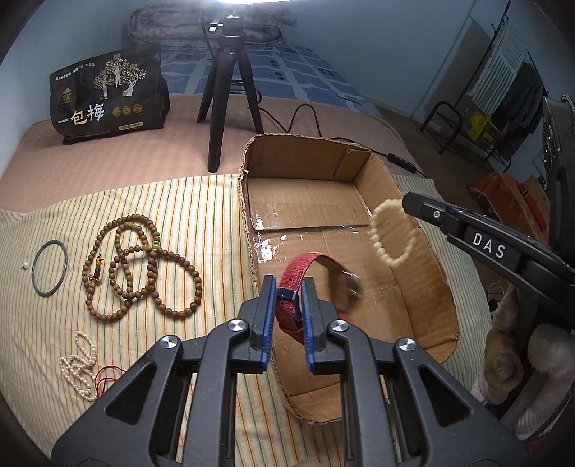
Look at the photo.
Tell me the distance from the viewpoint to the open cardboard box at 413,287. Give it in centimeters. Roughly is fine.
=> 21 cm
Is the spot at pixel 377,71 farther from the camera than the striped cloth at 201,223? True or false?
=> true
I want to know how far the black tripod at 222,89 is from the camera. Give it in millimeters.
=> 221 mm
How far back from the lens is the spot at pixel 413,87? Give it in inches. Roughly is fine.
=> 55 in
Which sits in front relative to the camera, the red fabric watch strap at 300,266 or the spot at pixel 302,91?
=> the red fabric watch strap at 300,266
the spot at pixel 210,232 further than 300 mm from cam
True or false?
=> false
